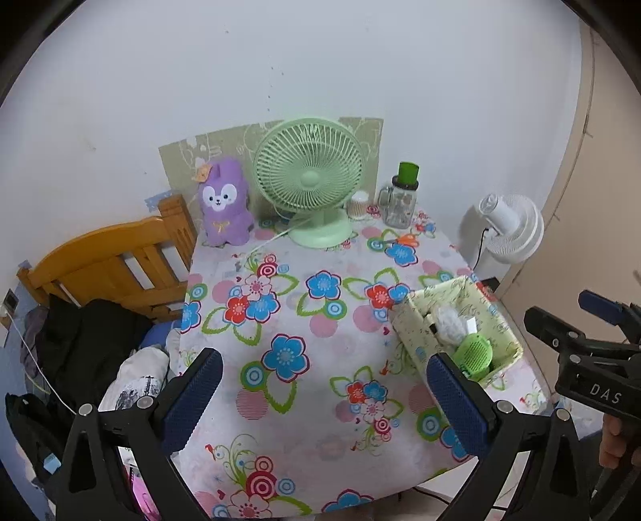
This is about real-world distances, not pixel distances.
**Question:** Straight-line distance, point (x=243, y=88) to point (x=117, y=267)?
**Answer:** 69.1 centimeters

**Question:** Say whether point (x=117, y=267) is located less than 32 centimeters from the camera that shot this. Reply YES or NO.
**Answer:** NO

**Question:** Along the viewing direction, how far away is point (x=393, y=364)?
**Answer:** 41.3 centimeters

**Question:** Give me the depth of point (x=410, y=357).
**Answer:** 42.0 centimeters

